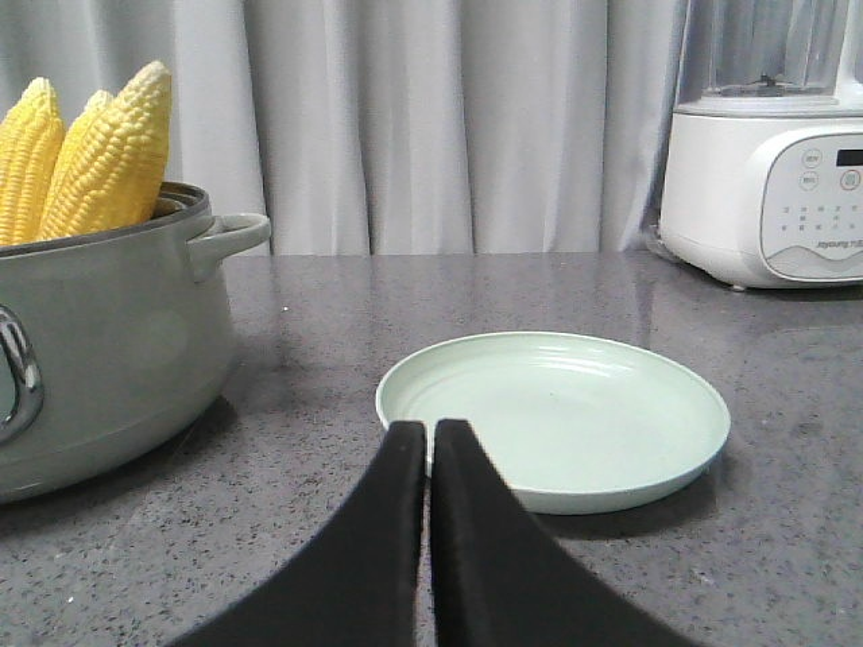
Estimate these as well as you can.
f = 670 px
1. How far sideways must you move the gripper to be aligned with the silver drawer handle seen at 14,340?
A) 182 mm to the left
B) 182 mm to the right
A) 182 mm to the left
2. Sideways move to line up with the pot seen at 117,333, please.
A) 151 mm to the left
B) 151 mm to the right
A) 151 mm to the left
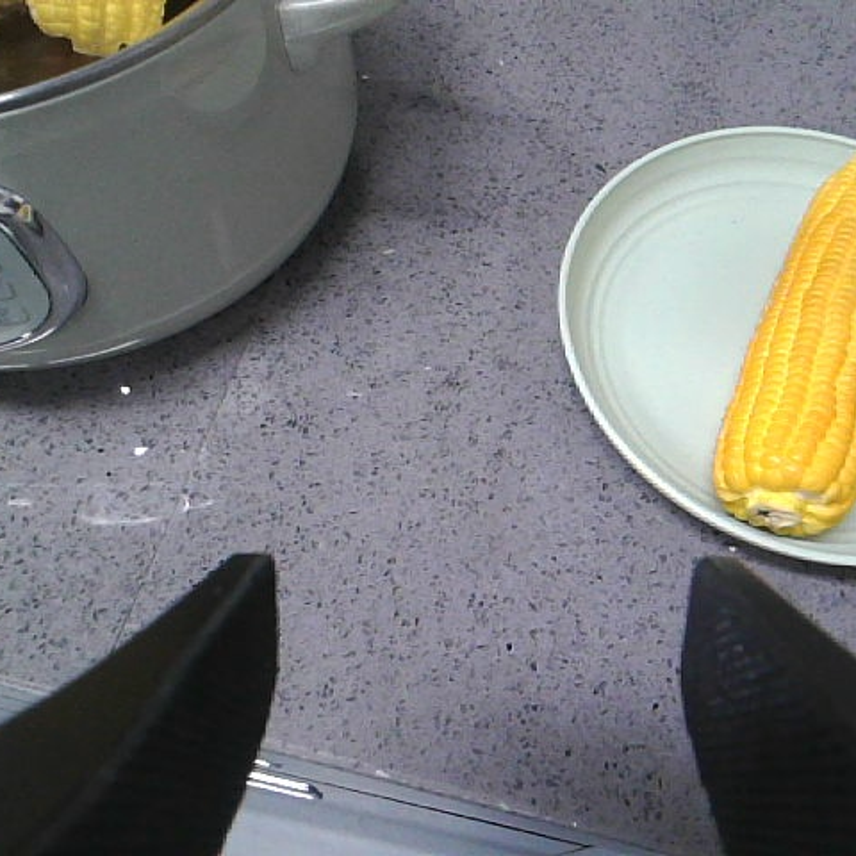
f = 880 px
3. How far sideways must you move the gripper to be aligned with the cream plate seen at 676,250?
A) 82 mm to the right
B) 82 mm to the left
A) 82 mm to the right
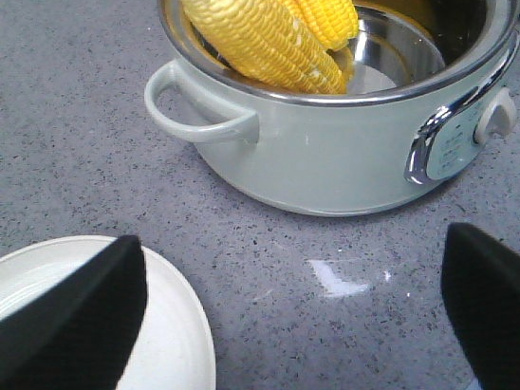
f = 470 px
4. How far sideways must you move the gripper to be aligned with the corn seen at 234,10?
A) 26 mm to the right
B) 26 mm to the left
B) 26 mm to the left
